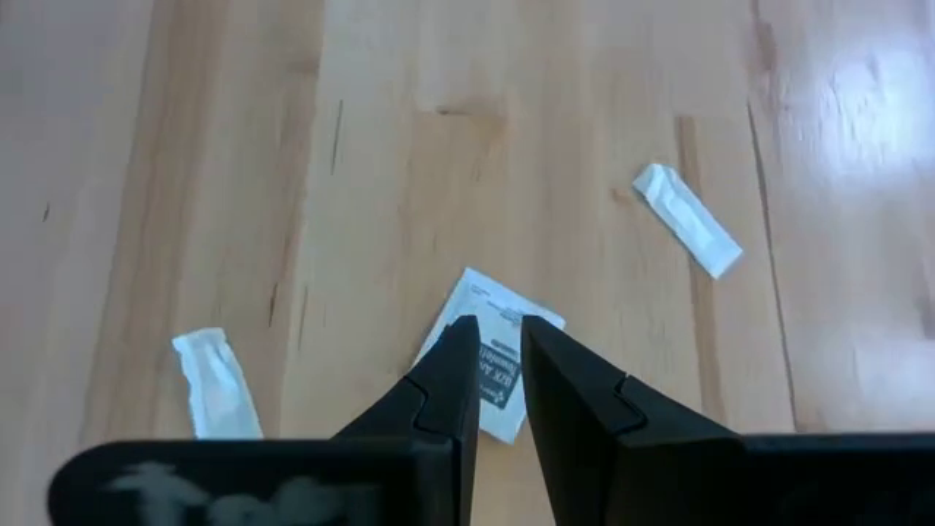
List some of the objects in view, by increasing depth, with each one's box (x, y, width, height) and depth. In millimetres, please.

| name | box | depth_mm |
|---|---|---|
| white paper sachet | [172, 327, 91, 113] | 180 |
| white paper sachet | [415, 269, 150, 175] | 204 |
| white paper sachet | [634, 164, 108, 115] | 230 |

